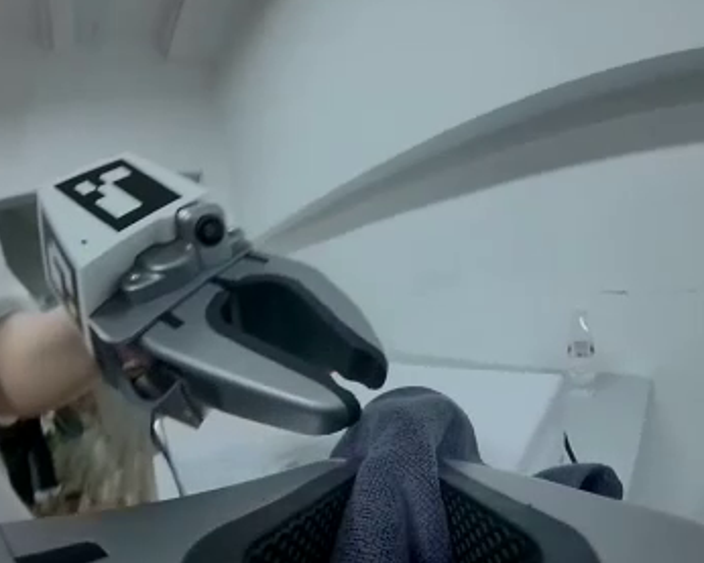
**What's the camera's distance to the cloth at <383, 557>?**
about 6.1 centimeters

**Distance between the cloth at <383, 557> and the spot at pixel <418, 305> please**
about 116.1 centimeters

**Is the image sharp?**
No, the image is somewhat soft and hazy, especially in the background.

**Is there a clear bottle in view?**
Yes, a clear bottle stands on the surface at the right.

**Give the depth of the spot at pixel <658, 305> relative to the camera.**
about 52.5 centimeters

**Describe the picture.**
A gripper holds a dark bluish-gray cloth while another hand-held gripper with a black-and-white marker reaches toward it, in a pale room with a clear bottle in the background.

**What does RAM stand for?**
Random access memory

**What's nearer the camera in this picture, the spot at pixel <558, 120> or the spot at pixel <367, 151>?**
the spot at pixel <558, 120>

